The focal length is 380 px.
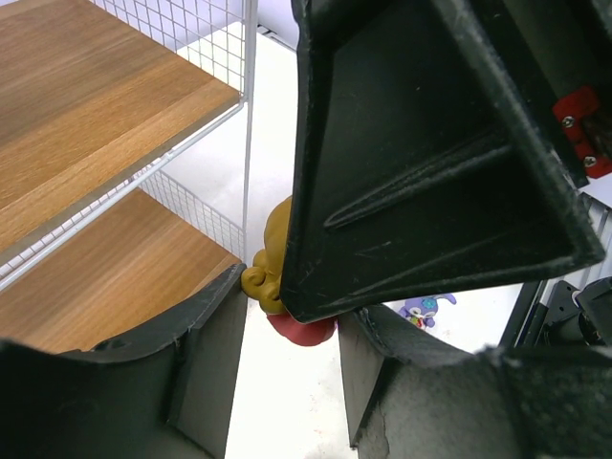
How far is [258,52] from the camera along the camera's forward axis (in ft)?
2.391

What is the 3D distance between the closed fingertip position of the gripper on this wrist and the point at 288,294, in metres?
0.037

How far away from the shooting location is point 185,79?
0.262 metres

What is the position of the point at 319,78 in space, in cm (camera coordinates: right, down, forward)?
(0.3, -3.2, 7.7)

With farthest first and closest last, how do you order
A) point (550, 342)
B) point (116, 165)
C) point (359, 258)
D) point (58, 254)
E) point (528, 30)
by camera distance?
point (550, 342), point (58, 254), point (116, 165), point (359, 258), point (528, 30)

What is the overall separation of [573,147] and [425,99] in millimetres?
29

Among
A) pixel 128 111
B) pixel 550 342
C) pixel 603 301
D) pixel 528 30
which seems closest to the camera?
pixel 528 30

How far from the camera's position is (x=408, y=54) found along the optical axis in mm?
64

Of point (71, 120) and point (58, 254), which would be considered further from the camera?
point (58, 254)

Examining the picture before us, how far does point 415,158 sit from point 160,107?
218mm

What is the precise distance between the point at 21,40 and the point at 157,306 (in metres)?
0.266

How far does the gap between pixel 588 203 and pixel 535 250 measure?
0.730m

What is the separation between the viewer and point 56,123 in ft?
0.735

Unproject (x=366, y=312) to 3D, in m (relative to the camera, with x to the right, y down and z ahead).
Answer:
(0.016, 0.020, 0.095)

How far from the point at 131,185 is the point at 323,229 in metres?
0.168

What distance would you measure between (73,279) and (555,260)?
46.3cm

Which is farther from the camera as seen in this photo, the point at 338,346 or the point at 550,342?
the point at 550,342

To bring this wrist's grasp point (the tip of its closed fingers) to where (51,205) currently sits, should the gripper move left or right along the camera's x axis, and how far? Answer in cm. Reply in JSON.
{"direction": "left", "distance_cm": 12.8}

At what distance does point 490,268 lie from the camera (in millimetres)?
68

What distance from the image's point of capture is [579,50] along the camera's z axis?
61 millimetres

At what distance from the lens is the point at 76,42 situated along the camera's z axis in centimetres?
26.7

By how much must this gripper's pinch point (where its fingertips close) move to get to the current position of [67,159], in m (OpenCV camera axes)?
(-0.129, -0.059, 0.062)

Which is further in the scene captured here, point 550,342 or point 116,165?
point 550,342

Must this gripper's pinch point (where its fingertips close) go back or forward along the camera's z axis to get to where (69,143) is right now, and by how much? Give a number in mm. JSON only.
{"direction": "forward", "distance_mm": 68}

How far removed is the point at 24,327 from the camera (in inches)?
14.87

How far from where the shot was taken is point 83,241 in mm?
439

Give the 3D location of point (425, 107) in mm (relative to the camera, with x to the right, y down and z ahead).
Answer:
(22, -22, 67)
